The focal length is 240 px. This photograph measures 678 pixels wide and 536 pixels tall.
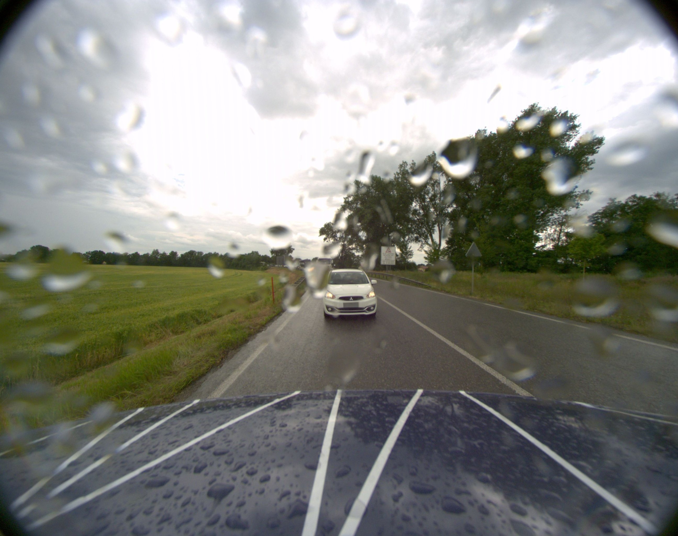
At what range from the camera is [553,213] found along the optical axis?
43555 mm

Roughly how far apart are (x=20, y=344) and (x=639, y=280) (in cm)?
3314

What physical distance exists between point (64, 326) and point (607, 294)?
2719 cm

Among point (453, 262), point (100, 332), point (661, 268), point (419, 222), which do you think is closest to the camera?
point (100, 332)

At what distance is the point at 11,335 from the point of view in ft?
25.5

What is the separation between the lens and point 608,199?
33.7 metres

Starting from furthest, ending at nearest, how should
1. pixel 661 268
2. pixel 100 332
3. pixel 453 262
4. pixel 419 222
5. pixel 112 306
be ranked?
1. pixel 419 222
2. pixel 453 262
3. pixel 661 268
4. pixel 112 306
5. pixel 100 332

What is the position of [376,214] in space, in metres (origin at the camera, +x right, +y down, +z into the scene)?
(9.73, -15.05, 64.33)

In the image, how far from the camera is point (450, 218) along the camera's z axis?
211 ft

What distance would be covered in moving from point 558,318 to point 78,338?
580 inches

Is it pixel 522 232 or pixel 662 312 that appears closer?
pixel 662 312

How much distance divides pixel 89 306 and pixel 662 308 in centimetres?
2582

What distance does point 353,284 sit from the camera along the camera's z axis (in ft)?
30.0

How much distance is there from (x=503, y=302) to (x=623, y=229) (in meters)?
34.0

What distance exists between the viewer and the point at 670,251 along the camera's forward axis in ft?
88.3

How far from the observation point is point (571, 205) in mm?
40032

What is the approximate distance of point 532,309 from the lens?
8.30 meters

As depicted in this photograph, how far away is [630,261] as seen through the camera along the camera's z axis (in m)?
29.1

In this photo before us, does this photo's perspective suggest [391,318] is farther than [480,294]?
No

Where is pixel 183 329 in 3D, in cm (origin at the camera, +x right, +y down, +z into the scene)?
(-621, 232, 943)

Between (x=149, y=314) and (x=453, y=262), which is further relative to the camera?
(x=453, y=262)

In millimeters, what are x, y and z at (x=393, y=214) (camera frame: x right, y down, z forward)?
(16081, -17060, 72465)

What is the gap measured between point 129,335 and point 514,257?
46.7 metres
